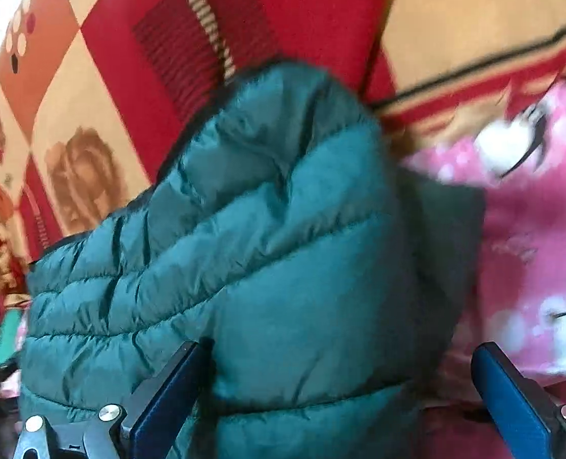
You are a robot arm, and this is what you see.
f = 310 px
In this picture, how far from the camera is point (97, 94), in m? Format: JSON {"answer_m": 0.272}
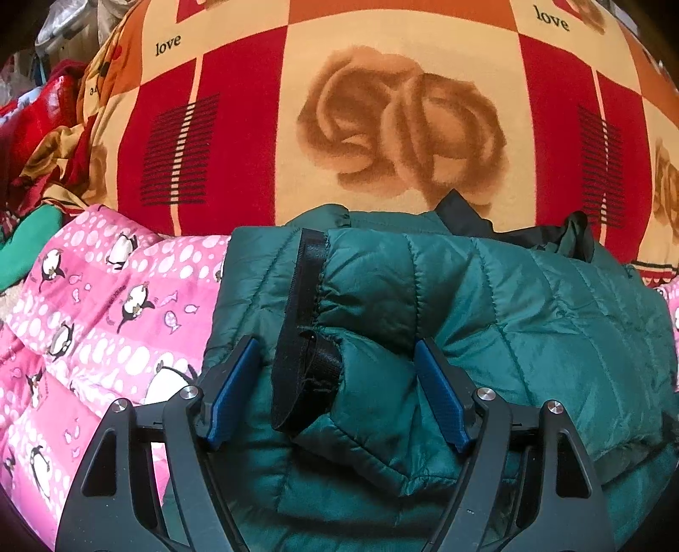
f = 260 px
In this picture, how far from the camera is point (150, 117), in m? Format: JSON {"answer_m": 0.246}
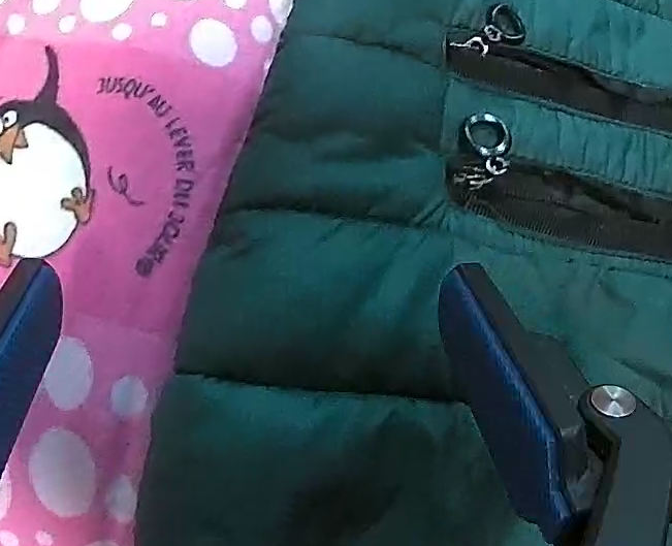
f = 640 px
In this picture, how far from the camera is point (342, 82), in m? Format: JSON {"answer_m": 0.153}
